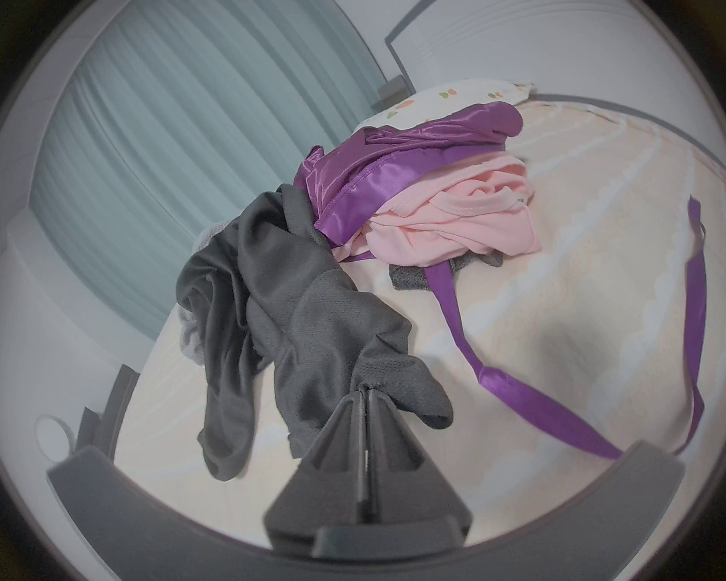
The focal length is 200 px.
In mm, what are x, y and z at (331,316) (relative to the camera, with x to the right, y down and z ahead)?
(-19, 15, 115)

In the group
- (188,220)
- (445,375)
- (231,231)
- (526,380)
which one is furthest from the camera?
(188,220)

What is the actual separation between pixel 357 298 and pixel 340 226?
9.0cm

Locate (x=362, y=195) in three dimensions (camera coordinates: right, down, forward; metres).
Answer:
(0.000, -0.081, 0.159)

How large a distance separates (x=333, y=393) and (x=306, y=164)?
223 mm

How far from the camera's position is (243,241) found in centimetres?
14.7

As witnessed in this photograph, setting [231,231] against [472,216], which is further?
[231,231]

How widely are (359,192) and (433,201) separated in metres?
0.064

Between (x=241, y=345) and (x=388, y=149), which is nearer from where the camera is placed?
(x=388, y=149)

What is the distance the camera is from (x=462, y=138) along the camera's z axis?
13.4cm

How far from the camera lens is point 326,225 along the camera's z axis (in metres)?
0.177

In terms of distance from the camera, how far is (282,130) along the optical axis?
3.095ft

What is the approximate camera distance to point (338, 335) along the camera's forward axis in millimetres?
109

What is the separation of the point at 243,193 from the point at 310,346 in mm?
1421

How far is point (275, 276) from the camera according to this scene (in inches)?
5.54

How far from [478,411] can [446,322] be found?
0.172 ft

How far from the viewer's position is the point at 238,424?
128mm

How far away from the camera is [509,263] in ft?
0.364

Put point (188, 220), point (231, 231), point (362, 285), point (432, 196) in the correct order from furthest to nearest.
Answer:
point (188, 220) → point (231, 231) → point (362, 285) → point (432, 196)

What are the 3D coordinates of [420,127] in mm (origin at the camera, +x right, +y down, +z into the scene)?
(54, -151, 149)

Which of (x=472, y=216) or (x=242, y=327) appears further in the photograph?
(x=242, y=327)

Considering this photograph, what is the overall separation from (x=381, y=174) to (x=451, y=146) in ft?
0.226

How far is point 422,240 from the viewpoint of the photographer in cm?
13.6
